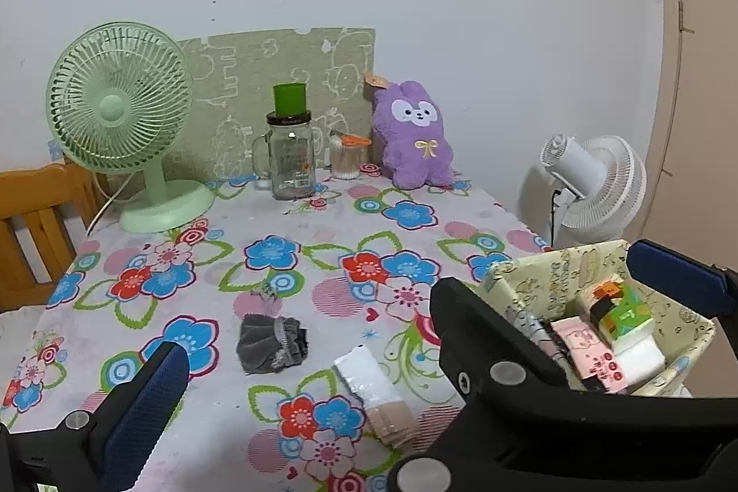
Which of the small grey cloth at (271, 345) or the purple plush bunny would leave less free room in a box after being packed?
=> the purple plush bunny
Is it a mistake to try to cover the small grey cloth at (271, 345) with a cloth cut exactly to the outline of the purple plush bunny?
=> no
